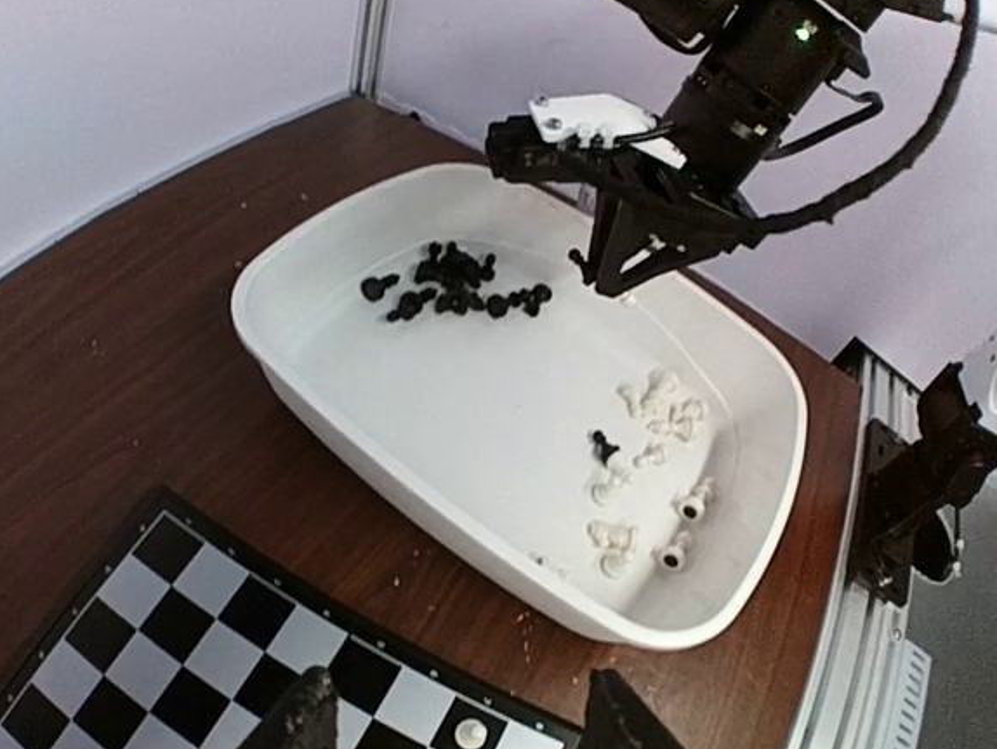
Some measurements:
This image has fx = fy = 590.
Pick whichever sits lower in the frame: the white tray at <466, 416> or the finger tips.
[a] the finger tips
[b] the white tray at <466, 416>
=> a
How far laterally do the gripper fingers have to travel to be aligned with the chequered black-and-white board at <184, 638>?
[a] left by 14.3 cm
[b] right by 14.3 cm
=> a
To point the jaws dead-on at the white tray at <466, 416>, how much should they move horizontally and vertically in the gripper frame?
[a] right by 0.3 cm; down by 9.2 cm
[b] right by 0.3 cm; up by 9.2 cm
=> a
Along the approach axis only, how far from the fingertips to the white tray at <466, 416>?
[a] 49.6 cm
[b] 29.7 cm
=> b
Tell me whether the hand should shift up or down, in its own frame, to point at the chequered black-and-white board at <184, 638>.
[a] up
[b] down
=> b
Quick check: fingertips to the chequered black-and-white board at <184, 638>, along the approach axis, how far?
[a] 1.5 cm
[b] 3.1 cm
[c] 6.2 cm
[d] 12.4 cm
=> d
